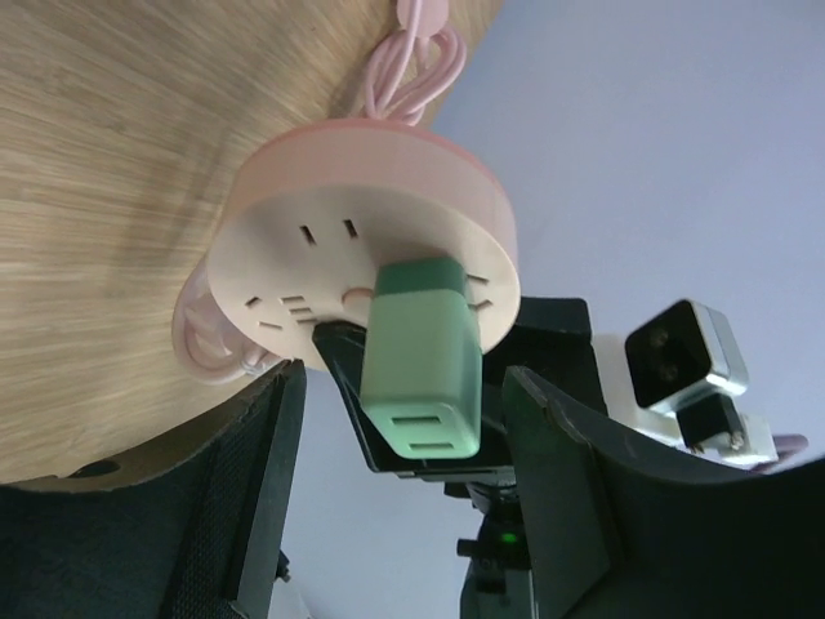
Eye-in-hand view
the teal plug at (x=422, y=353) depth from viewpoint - 128 millimeters
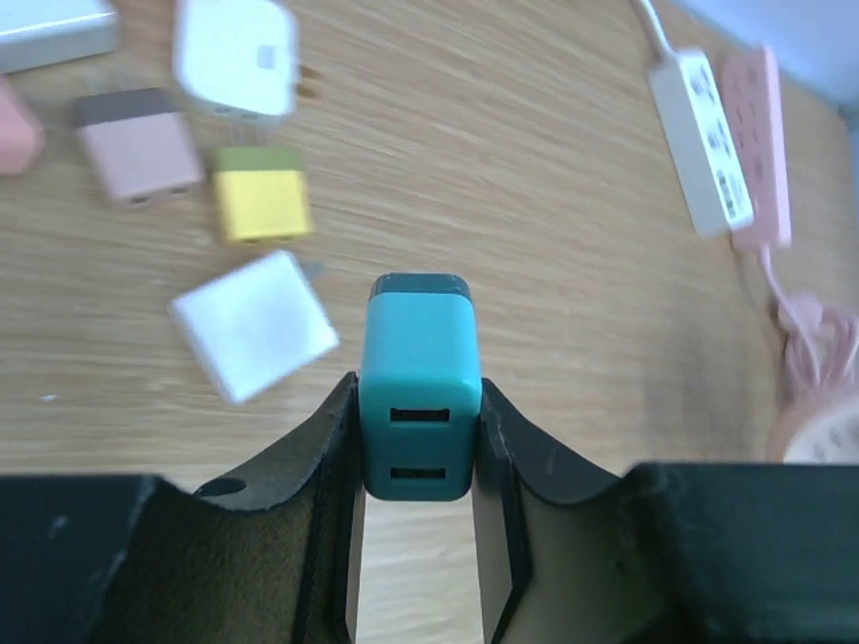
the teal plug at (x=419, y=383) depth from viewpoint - 107 millimeters
